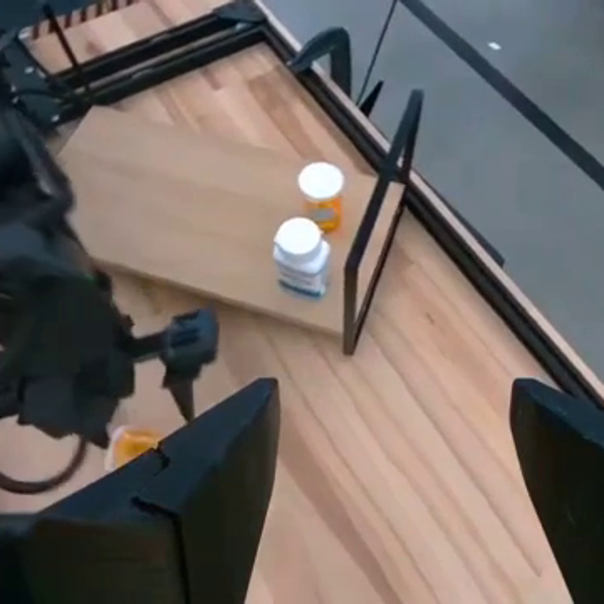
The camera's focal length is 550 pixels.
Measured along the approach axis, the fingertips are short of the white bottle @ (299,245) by 374 mm.
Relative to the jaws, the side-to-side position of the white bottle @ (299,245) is 55 mm to the left.
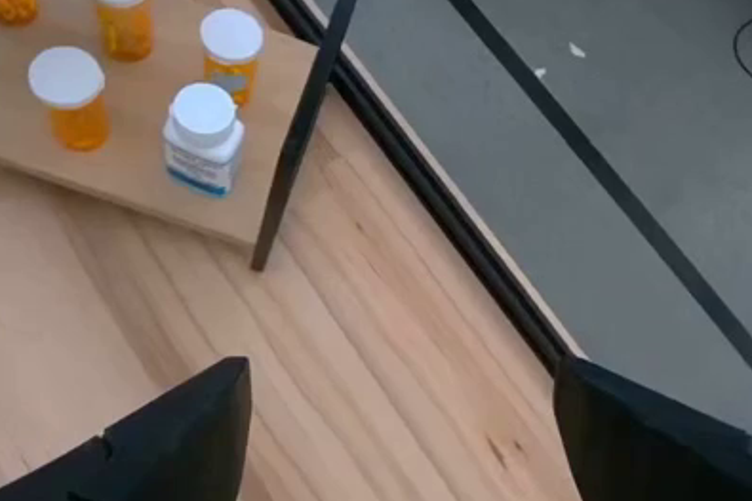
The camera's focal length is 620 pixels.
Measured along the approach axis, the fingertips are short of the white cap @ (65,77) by 325 mm.
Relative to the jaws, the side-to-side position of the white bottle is 102 mm to the left.
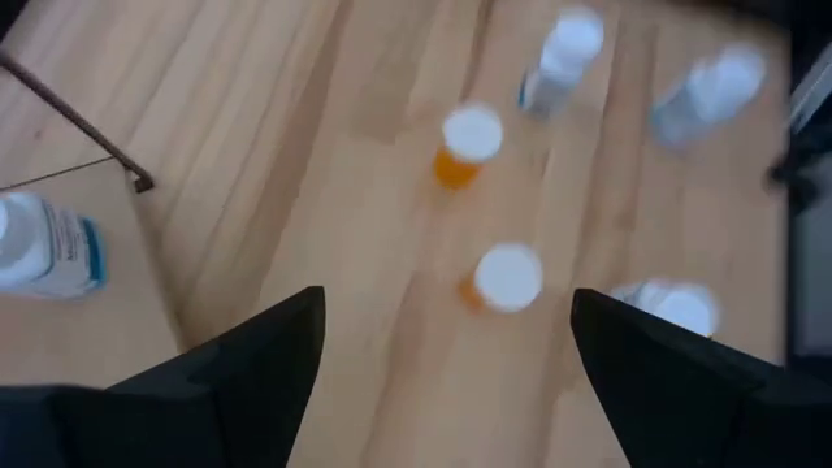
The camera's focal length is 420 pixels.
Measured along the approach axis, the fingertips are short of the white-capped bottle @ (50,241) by 114 mm.
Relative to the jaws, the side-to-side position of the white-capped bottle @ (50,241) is 210 mm to the left.
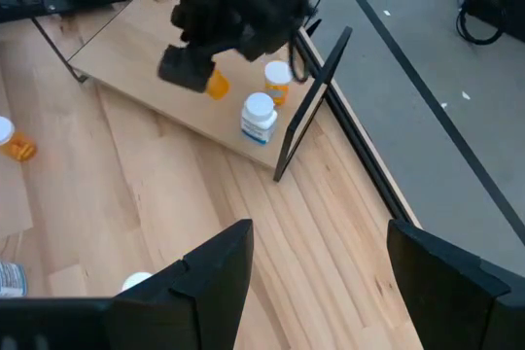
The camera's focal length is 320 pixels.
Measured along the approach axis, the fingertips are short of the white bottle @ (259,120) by 359 mm.
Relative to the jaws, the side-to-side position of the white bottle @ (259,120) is 61 mm to the left.
